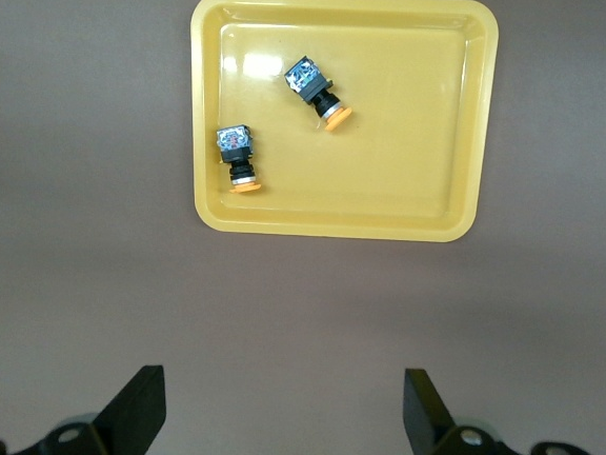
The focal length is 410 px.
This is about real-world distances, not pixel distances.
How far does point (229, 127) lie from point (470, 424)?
51.2 centimetres

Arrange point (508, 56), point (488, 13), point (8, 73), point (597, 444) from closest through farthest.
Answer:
1. point (488, 13)
2. point (508, 56)
3. point (8, 73)
4. point (597, 444)

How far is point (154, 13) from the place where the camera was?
0.47 m

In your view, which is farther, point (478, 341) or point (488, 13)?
point (478, 341)

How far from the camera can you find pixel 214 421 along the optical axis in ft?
1.92

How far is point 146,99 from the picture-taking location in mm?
496

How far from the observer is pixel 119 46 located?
1.591 feet

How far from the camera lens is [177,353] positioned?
566 mm

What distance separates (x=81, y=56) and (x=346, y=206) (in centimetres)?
36.6

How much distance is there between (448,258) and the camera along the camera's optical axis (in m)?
0.51

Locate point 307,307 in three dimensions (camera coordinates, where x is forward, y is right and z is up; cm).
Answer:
(53.9, 0.6, -10.5)

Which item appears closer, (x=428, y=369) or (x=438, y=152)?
(x=438, y=152)

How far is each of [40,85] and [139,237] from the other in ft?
0.71

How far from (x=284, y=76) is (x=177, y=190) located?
0.633ft

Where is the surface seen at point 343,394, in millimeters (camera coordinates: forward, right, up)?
(562, 56, -232)

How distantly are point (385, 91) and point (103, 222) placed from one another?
392 millimetres

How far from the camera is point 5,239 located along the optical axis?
547 millimetres

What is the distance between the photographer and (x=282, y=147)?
1.633ft

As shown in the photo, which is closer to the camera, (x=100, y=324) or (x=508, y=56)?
(x=508, y=56)

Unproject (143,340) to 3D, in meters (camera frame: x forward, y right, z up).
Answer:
(0.566, -0.220, -0.156)

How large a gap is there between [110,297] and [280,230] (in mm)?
256

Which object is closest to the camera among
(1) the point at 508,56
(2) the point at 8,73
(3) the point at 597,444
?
(1) the point at 508,56

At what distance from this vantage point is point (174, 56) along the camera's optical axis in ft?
1.59
